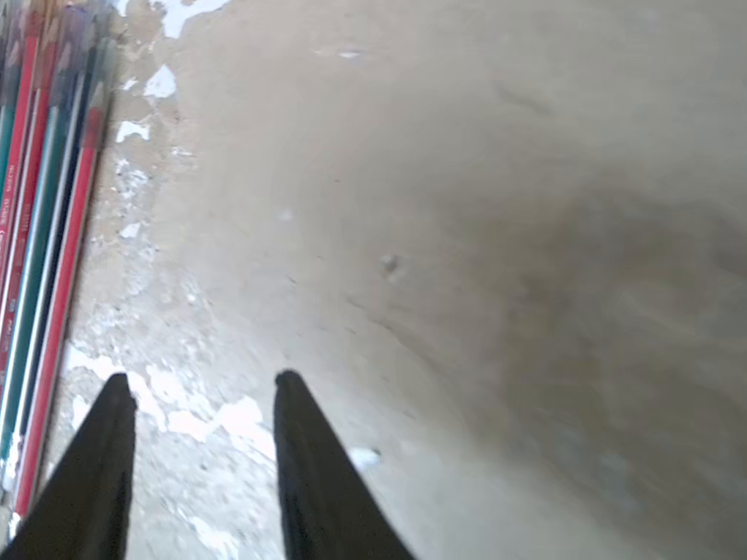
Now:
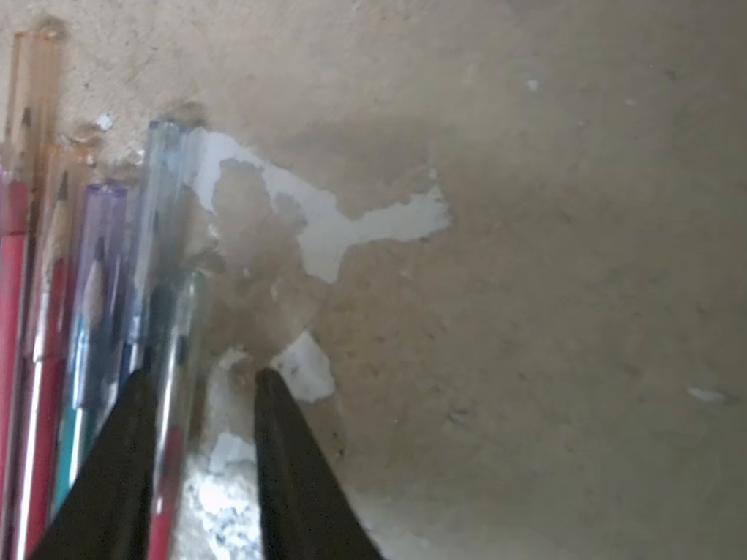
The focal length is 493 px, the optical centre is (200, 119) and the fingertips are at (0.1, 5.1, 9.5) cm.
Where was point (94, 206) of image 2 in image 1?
[68, 16]
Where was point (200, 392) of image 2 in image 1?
[111, 99]
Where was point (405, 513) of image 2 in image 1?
[207, 144]
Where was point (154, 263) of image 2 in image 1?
[92, 36]
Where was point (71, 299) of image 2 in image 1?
[55, 59]
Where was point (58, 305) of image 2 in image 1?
[49, 63]
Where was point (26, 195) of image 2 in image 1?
[40, 18]
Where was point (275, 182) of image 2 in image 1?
out of view
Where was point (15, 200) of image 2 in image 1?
[34, 19]
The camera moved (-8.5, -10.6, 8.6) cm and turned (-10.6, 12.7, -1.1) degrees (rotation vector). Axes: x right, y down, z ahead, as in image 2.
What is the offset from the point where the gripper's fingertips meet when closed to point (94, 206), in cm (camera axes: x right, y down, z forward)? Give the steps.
In image 1: (68, 16)
Lens distortion: small
Corrected for the turn = (68, 16) rotated by (10.6, -12.7, 1.1) degrees = (-69, -104)
Shift in y = -104 - 206 = -310 px
Pixels from centre = -104 - 119 = -223 px
Depth = (focal length × move down - pixels from centre × move ahead) / shift = (493 × (-10.6) - (-223) × 8.6) / (-310) = (-5225.8 - (-1917.8)) / (-310) = -3308 / (-310) = 10.7 cm
Right of the camera = (x - centre x) × depth / focal length = (94 - 200) × 10.7 / 493 = -2.3 cm
Down from the camera = (y - centre y) × depth / focal length = (206 - 119) × 10.7 / 493 = 1.9 cm
Offset = (right, down, depth) - fingertips = (-2.3, 1.9, 10.7) - (0.1, 5.1, 9.5) = (-2.4, -3.2, 1.2) cm
Between the fingers? no
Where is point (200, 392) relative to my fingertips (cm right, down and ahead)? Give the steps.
In image 1: (111, 99)
Lens distortion: small
Corrected for the turn = (111, 99) rotated by (10.6, -12.7, 1.1) degrees = (-12, -2)
Shift in y = -2 - 392 = -394 px
Pixels from centre = -2 - 119 = -121 px
Depth = (focal length × move down - pixels from centre × move ahead) / shift = (493 × (-10.6) - (-121) × 8.6) / (-394) = (-5225.8 - (-1040.6)) / (-394) = -4185.2 / (-394) = 10.6 cm
Right of the camera ≈ 0.0 cm
Down from the camera ≈ 5.5 cm
Offset = (right, down, depth) - fingertips = (0.0, 5.5, 10.6) - (0.1, 5.1, 9.5) = (-0.1, 0.4, 1.1) cm
Between the fingers? maybe
